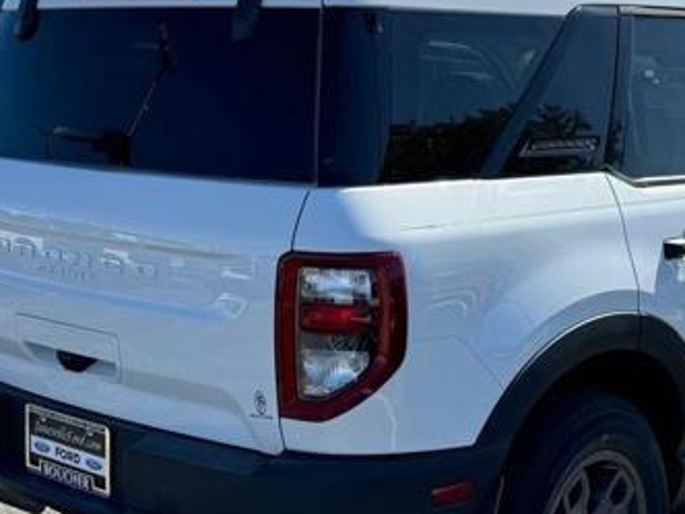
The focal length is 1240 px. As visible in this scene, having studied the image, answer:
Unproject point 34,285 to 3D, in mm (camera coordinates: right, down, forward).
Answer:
(-798, 76, 3282)

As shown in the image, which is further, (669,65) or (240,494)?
(669,65)

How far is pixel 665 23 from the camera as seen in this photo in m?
3.61

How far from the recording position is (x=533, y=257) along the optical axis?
2.94 metres

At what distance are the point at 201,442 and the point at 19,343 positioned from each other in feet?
2.40

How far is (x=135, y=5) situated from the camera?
10.6 ft

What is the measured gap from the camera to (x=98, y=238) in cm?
308

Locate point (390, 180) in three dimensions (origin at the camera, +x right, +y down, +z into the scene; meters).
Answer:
(0.11, -0.17, 2.78)

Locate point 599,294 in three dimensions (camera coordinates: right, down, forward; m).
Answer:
(0.65, 0.09, 3.08)

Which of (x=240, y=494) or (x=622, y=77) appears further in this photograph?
(x=622, y=77)

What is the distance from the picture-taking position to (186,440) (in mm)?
2925

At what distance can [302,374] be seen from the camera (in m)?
2.72

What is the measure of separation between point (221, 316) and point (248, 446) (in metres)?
0.30

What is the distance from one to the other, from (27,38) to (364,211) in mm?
1372

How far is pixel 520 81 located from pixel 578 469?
100cm

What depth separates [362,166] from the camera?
2.76 meters

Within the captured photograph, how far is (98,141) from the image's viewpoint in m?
3.25

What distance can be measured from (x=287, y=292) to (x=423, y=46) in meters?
0.69

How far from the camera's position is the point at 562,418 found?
10.1 ft

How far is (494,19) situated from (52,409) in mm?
1508

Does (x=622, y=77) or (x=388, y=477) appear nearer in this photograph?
(x=388, y=477)
